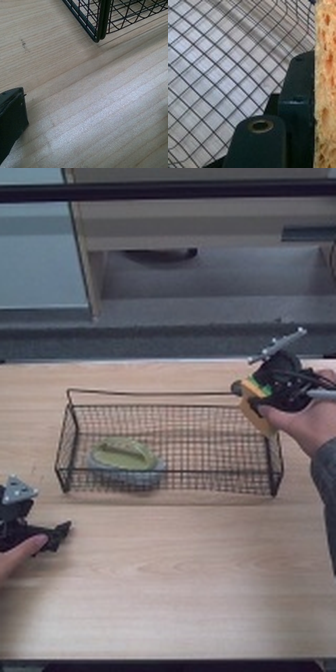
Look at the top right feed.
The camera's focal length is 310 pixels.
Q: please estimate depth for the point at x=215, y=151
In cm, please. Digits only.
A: 25.7
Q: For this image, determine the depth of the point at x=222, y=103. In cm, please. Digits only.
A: 26.6
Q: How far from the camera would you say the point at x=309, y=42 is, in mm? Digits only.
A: 277
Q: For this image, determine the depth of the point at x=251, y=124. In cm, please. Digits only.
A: 7.5
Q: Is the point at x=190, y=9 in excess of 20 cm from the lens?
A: Yep
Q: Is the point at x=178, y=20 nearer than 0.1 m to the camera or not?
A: Nope
